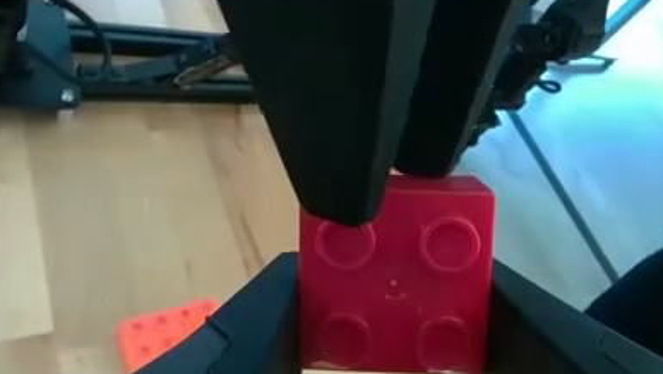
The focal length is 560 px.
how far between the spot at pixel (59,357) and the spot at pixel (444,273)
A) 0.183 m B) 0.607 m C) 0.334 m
C) 0.334 m
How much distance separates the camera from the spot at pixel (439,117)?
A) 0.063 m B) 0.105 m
B) 0.105 m
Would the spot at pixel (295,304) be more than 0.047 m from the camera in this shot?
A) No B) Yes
B) Yes
